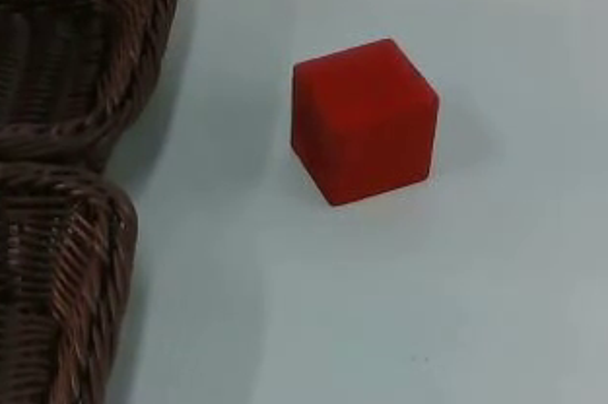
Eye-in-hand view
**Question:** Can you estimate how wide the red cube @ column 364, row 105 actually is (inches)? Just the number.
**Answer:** 2.8

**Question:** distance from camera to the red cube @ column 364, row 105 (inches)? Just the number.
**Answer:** 20.2

